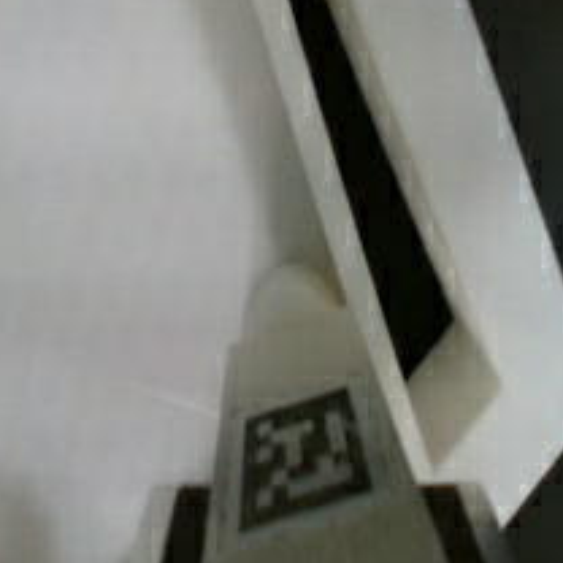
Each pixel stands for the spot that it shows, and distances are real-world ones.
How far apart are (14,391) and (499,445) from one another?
0.14 metres

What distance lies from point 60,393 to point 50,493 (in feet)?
0.07

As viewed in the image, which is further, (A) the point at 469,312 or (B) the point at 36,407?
(B) the point at 36,407

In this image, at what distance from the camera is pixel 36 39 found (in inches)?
4.47

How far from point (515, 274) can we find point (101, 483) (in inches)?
4.79

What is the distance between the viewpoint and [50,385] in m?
0.13

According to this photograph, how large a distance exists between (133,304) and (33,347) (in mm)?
30

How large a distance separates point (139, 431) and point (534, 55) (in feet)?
0.43

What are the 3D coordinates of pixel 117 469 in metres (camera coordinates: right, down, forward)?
(-0.051, 0.033, 0.134)

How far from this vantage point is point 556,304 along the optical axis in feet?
0.34

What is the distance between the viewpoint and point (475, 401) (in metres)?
0.11

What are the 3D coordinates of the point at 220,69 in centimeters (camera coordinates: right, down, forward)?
(-1.6, -3.2, 11.6)

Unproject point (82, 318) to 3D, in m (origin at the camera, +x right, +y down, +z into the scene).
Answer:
(-0.058, 0.006, 0.126)

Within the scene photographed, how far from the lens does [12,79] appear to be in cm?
11.5

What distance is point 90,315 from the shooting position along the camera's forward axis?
126 millimetres

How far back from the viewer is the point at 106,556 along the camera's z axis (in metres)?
0.14

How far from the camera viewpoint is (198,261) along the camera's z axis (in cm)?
12.4

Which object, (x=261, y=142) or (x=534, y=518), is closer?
(x=261, y=142)

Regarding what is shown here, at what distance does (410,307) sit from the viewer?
0.13 metres

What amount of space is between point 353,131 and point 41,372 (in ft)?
0.33

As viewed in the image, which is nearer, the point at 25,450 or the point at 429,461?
the point at 429,461
